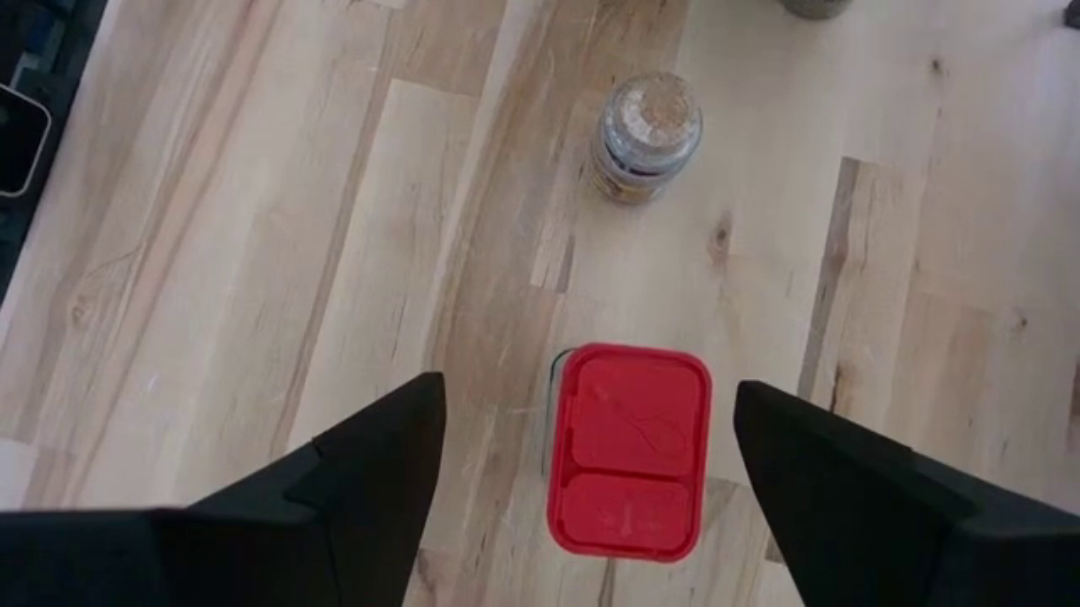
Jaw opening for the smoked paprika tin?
1.9 in
